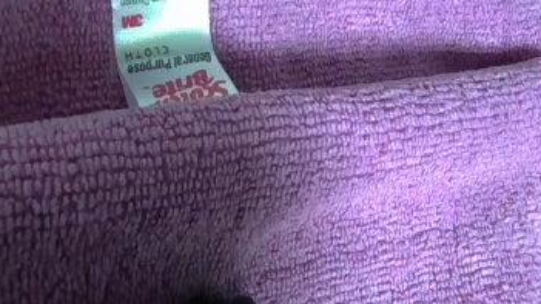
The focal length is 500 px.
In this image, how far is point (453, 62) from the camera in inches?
5.21

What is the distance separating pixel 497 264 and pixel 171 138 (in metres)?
0.088

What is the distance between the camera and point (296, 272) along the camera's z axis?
0.100 m

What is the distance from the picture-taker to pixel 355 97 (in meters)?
0.099

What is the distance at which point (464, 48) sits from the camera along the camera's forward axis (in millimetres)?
133

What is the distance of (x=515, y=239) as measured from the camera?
0.129 metres

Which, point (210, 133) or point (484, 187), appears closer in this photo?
point (210, 133)

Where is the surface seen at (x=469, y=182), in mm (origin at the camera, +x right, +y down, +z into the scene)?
(45, 7, 120)

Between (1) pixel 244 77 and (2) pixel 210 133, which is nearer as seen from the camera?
(2) pixel 210 133

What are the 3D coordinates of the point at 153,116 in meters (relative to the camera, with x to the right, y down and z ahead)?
(-0.019, -0.006, 0.078)

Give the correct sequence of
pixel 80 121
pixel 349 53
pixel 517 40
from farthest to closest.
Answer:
pixel 517 40
pixel 349 53
pixel 80 121

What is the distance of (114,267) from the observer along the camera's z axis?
0.076 metres

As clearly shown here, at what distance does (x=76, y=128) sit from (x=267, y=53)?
0.160ft

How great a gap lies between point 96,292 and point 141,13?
2.03 inches

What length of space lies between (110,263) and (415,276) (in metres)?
0.069

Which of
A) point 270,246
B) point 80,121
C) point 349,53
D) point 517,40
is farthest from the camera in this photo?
point 517,40

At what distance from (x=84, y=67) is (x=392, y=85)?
6.1cm

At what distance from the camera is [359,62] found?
0.120 meters

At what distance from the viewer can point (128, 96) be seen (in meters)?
0.092

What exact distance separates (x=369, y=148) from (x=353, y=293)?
0.101 ft

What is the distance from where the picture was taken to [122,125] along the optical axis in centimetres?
7.5

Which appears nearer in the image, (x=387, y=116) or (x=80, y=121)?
(x=80, y=121)

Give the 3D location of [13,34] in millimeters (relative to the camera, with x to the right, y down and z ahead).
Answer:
(-44, -20, 81)
